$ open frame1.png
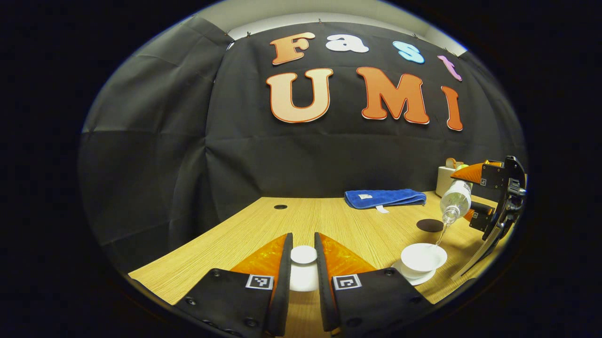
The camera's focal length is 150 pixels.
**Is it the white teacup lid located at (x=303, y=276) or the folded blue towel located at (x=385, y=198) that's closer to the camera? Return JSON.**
{"answer": "white teacup lid"}

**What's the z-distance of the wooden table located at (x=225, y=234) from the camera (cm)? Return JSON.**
{"answer_cm": 34}

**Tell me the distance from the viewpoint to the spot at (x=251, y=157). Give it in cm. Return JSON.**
{"answer_cm": 71}

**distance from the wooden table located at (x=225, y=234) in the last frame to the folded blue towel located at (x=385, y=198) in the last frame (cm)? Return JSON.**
{"answer_cm": 62}

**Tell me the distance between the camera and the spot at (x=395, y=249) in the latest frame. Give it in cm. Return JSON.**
{"answer_cm": 25}

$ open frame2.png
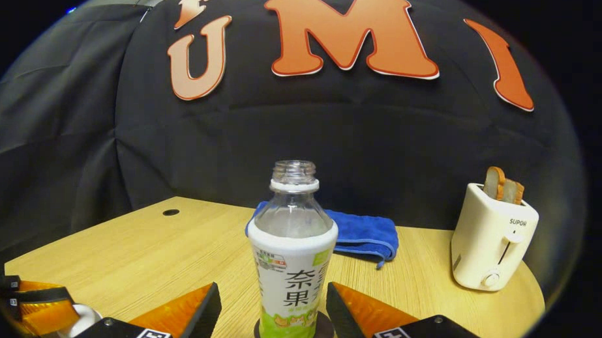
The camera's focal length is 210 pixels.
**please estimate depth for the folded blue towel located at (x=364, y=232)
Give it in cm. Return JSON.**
{"answer_cm": 34}

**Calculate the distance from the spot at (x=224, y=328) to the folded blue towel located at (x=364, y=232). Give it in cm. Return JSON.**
{"answer_cm": 28}

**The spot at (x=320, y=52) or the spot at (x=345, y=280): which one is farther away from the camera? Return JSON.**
{"answer": "spot at (x=320, y=52)"}

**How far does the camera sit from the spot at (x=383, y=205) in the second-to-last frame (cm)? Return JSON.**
{"answer_cm": 54}

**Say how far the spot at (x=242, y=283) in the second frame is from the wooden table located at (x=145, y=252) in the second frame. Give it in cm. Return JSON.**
{"answer_cm": 22}

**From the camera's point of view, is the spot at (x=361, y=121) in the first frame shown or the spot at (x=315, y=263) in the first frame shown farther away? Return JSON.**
{"answer": "spot at (x=361, y=121) in the first frame shown"}

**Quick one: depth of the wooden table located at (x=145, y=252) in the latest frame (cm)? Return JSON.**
{"answer_cm": 29}

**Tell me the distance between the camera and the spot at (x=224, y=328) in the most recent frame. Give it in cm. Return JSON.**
{"answer_cm": 15}

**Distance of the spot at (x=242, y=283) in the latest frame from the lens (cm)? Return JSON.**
{"answer_cm": 24}

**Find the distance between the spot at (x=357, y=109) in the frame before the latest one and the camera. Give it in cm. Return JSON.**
{"answer_cm": 60}

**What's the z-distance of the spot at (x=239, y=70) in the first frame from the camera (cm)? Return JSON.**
{"answer_cm": 60}

